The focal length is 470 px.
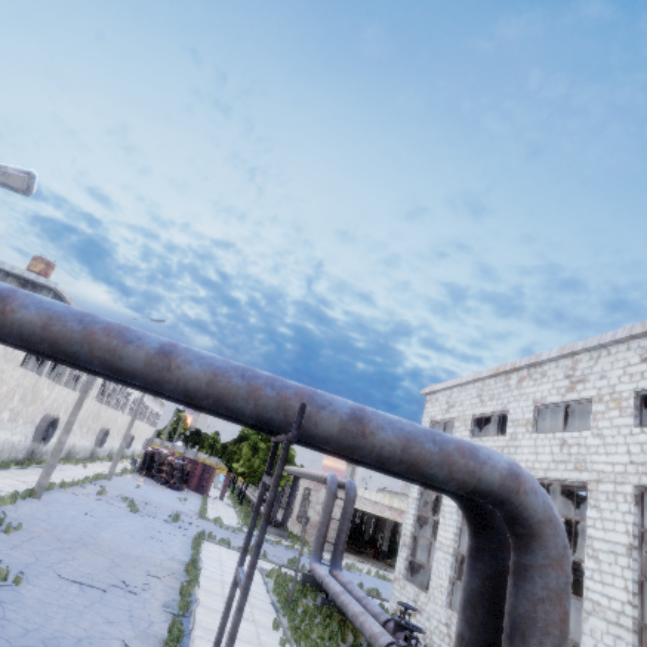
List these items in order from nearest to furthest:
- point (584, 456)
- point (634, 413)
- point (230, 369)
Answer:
point (230, 369), point (634, 413), point (584, 456)

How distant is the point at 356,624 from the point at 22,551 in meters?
10.8

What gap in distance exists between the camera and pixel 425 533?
26195mm

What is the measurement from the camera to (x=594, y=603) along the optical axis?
14054mm

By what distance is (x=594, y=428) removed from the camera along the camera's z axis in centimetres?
1568

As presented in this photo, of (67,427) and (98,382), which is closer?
(67,427)

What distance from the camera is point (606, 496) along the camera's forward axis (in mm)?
14587

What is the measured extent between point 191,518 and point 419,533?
53.3 ft

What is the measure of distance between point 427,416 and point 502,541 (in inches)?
862

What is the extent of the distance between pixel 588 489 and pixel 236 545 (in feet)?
69.2

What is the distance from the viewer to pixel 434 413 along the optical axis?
27061 millimetres

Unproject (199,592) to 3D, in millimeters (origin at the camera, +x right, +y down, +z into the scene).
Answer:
(-4460, 9276, 17345)

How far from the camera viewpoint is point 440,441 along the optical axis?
18.2 feet

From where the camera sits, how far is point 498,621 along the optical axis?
6.14 meters

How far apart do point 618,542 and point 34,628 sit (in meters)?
14.2

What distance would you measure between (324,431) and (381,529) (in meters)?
59.8

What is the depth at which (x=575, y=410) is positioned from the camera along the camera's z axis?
24.0 meters

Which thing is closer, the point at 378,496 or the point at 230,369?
the point at 230,369

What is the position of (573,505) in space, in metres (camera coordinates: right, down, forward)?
(13.46, 9.74, 28.84)

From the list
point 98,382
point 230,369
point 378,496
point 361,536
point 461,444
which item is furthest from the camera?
point 361,536

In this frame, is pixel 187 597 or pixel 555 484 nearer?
pixel 187 597

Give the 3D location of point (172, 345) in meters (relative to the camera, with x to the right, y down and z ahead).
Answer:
(-1.69, 0.23, 5.16)

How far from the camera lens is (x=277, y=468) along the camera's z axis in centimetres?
526
